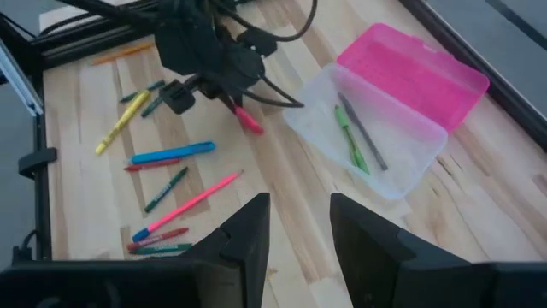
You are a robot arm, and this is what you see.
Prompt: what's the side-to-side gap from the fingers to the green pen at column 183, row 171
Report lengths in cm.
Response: Left: 15.1 centimeters

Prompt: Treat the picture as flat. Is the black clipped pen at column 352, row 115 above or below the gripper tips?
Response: Above

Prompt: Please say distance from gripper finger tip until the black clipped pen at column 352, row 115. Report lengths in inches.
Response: 14.7 inches

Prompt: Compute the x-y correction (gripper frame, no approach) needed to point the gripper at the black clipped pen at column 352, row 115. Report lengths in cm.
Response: Right: 11.7 centimeters / down: 4.2 centimeters

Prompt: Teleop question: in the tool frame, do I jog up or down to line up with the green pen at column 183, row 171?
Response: Down

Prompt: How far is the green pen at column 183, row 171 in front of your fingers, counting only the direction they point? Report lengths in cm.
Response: 29.9 centimeters

